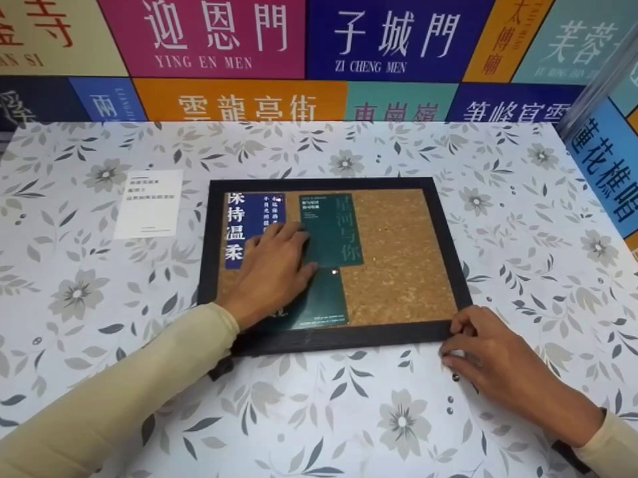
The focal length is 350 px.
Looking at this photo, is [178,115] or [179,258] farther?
[178,115]

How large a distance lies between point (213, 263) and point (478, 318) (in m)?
0.375

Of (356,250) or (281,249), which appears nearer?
(281,249)

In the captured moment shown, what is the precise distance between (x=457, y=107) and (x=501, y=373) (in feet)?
1.799

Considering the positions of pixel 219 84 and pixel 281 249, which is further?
pixel 219 84

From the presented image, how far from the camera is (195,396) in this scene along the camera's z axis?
0.437m

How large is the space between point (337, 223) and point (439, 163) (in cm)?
26.2

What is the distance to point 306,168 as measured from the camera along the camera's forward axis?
2.136 feet

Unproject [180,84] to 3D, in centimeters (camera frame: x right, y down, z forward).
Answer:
(-24.7, -27.7, 64.7)

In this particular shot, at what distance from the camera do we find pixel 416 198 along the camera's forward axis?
23.89 inches

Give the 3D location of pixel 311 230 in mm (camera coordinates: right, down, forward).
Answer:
(-12, -13, 563)

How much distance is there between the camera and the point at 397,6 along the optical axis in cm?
55.9

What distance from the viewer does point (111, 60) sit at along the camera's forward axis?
0.598 meters

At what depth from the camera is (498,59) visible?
0.640 meters

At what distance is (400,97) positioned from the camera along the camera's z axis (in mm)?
699

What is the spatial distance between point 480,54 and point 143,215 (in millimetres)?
651

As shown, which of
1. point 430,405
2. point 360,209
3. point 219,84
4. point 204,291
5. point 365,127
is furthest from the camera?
point 365,127

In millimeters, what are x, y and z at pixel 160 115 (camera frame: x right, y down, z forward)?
(-299, -234, 685)

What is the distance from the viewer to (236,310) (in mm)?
396

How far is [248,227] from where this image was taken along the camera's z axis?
55.9 centimetres

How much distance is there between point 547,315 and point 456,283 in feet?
0.493

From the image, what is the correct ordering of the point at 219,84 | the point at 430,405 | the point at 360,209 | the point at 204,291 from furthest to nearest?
the point at 219,84, the point at 360,209, the point at 204,291, the point at 430,405

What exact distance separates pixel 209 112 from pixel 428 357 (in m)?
0.587
